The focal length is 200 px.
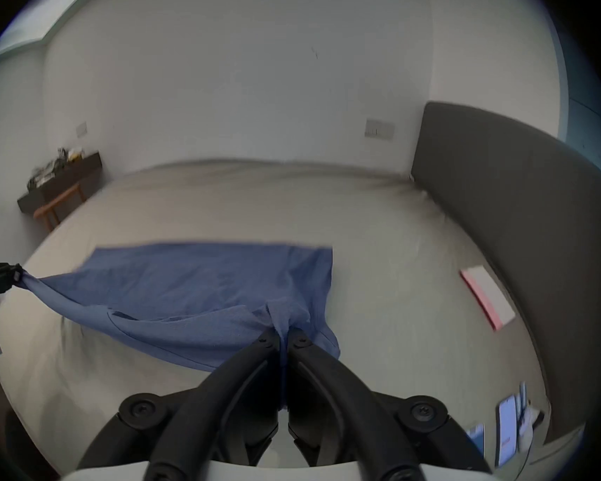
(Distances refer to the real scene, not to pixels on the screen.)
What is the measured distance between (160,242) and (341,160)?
3.369 ft

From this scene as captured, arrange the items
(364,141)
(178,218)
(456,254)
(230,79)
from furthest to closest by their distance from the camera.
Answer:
(364,141), (230,79), (178,218), (456,254)

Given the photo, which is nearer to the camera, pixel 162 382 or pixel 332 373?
pixel 332 373

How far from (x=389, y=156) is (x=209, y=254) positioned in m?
1.141

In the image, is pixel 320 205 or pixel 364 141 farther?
pixel 364 141

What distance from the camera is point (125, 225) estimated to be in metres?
0.556

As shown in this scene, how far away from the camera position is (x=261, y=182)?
818mm

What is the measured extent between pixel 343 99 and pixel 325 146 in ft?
0.957

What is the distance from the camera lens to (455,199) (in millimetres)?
714

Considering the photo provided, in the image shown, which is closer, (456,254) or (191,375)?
(191,375)

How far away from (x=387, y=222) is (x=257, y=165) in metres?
0.714

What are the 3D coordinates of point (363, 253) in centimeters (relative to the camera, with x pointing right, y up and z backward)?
(16.3, -3.2, -49.7)

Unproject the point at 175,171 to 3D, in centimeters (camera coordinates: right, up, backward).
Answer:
(-71.6, 40.8, -96.4)

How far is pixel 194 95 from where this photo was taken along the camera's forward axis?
830mm

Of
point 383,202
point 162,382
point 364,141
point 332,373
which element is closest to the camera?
point 332,373

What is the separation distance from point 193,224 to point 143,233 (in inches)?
7.46

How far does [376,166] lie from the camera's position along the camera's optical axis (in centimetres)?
112.4

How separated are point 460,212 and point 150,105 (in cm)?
177.1

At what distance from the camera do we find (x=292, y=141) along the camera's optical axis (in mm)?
1045

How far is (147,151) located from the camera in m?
1.000

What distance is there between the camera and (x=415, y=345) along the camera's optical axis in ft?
0.995

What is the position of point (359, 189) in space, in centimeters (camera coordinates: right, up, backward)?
(25.2, 21.3, -80.4)

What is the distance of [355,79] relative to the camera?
81.1cm
